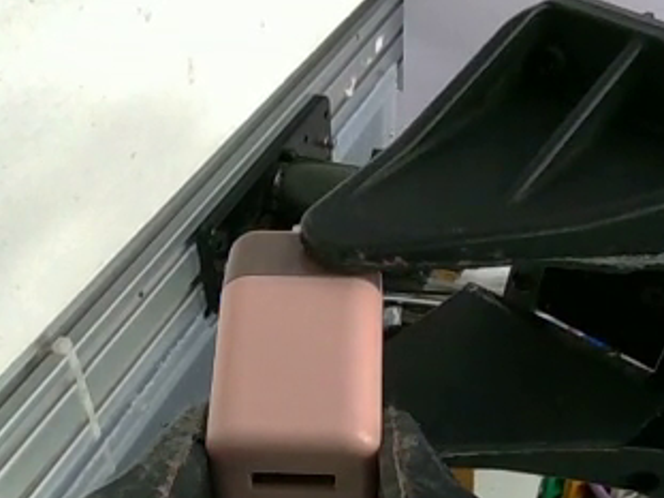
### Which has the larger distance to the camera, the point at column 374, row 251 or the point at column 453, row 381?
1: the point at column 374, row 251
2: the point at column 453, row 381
2

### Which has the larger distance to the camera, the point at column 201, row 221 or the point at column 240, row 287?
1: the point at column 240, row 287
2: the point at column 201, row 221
2

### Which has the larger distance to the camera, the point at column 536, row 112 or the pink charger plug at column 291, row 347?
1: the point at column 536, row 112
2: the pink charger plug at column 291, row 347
1

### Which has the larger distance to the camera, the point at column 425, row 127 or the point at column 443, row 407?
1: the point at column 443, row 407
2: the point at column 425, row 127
1

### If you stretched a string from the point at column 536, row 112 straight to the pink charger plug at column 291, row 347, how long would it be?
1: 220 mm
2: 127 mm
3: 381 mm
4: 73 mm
4

